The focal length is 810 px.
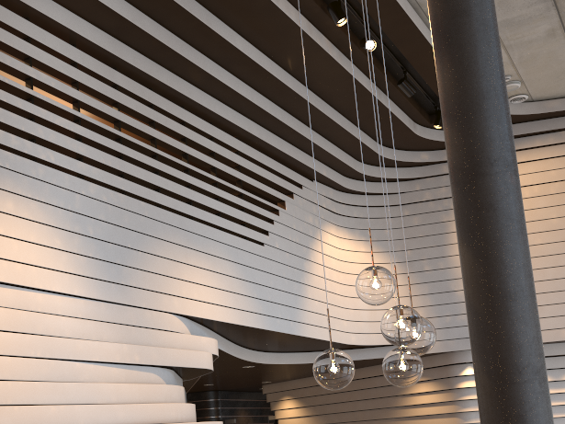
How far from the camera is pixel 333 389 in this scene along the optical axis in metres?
3.25

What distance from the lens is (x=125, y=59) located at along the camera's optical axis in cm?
777

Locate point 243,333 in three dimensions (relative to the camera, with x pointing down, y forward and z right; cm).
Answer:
(146, 972, -46)

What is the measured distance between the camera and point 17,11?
6.74 m

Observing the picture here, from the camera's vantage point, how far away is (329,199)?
40.0 ft

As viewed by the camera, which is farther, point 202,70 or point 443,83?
point 202,70

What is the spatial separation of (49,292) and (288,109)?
4.83 metres

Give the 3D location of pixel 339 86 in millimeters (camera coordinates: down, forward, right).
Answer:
(-1505, 10219, 679)

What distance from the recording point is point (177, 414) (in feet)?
22.4

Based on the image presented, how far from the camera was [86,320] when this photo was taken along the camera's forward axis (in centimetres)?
656

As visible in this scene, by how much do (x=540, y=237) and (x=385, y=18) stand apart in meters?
4.87

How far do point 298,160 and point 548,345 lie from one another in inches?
188

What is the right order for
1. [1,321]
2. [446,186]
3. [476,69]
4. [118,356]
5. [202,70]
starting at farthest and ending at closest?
1. [446,186]
2. [202,70]
3. [118,356]
4. [1,321]
5. [476,69]

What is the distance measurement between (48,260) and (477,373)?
3.45 metres

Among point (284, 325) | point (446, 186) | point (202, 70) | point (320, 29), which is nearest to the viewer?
point (202, 70)

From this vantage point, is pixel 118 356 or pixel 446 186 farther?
pixel 446 186

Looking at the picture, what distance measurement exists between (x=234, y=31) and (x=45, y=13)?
2292 mm

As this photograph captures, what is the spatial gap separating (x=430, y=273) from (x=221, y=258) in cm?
471

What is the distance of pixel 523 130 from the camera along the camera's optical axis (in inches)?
494

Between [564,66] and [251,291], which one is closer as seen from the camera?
[251,291]

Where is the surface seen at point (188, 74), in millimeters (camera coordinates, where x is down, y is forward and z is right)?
(-1430, 8608, -985)

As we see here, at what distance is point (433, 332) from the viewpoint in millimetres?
3359

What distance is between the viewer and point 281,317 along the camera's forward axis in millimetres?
9954
